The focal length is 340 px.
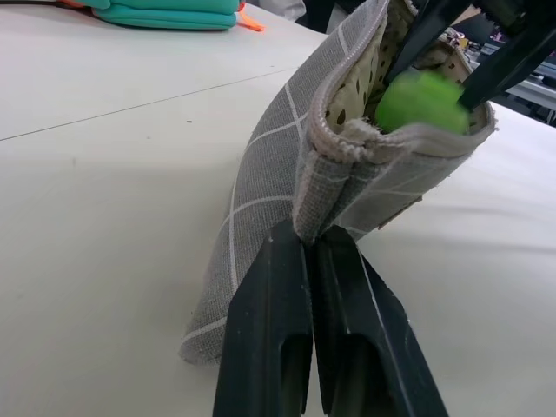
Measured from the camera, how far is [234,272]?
4.29 inches

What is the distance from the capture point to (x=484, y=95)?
5.78 inches

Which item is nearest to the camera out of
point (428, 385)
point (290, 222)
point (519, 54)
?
point (428, 385)

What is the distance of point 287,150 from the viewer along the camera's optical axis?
126mm

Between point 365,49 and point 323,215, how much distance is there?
0.180 ft

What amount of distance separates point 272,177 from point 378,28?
5.9cm

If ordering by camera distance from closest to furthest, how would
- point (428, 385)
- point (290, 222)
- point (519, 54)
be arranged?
point (428, 385)
point (290, 222)
point (519, 54)

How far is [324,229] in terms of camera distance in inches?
2.91

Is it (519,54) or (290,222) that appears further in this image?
(519,54)

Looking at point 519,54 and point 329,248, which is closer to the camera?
point 329,248

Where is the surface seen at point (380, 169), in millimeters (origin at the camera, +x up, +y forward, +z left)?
(7, 64, -20)

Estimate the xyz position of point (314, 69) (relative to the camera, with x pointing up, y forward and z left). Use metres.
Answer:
(0.057, 0.141, -0.016)

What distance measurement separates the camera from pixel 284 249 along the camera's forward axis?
0.070 metres

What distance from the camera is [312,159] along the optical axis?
6.4 cm

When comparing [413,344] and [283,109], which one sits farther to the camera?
[283,109]

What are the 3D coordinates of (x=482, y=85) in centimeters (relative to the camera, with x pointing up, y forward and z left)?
(5.3, 14.7, -9.0)

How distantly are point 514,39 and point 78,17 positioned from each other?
1.659 feet

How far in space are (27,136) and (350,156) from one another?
0.821ft

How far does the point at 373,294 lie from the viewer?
63mm

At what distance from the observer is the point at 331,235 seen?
7.4cm

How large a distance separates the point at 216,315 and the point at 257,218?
0.034 metres

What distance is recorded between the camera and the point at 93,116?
0.270m
